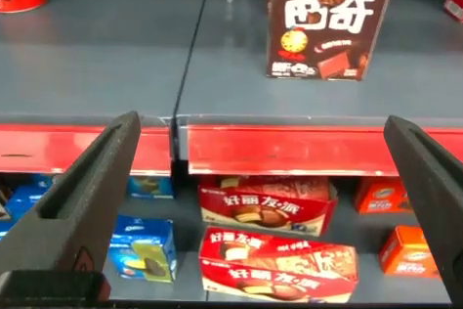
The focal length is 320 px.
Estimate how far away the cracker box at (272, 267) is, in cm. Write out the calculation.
Physical span ≈ 21.8 cm
Edges: (200, 257), (357, 280)
Span in the image = √((357 − 200)² + (280 − 257)²) = 159 px
Distance from the camera = focal length × physical span ÷ span in the image = 320 × 21.8 ÷ 159 = 43.9 cm
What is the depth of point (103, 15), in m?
0.390
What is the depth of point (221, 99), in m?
0.278
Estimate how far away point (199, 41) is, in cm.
34.7
